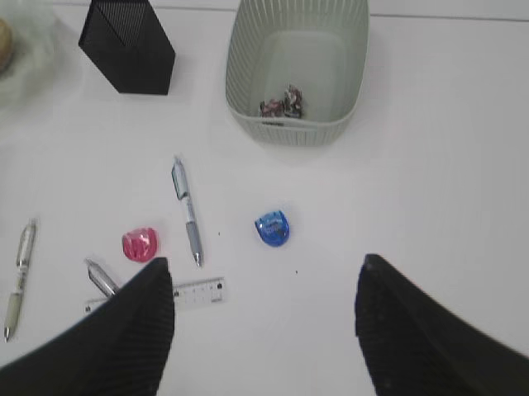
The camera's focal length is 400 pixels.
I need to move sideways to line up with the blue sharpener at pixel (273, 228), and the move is 1.8 cm right.
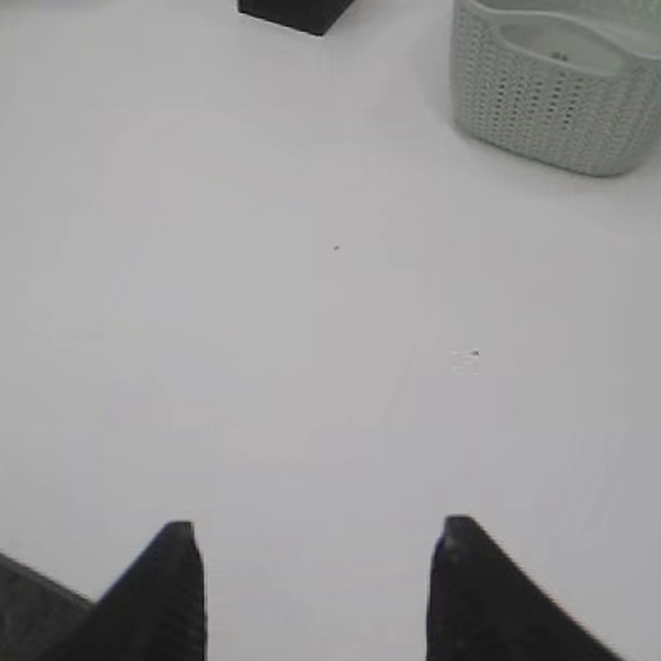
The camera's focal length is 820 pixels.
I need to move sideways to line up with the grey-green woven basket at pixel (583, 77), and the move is 15.4 cm right.
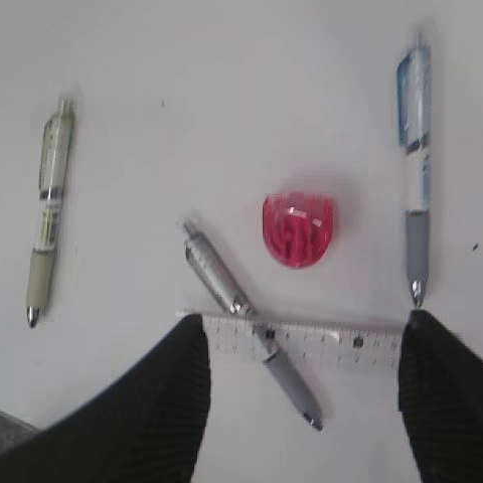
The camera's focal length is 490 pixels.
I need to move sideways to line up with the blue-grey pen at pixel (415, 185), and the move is 6.1 cm right.
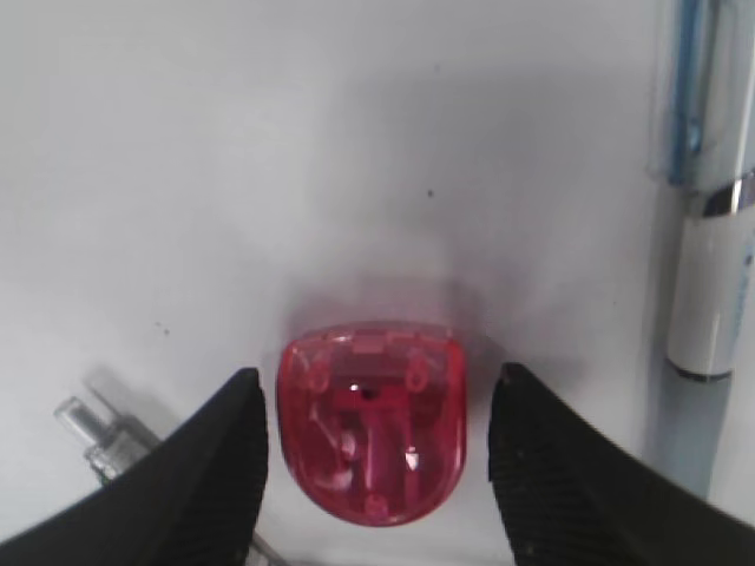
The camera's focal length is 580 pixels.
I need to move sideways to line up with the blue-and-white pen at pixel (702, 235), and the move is 5.6 cm right.
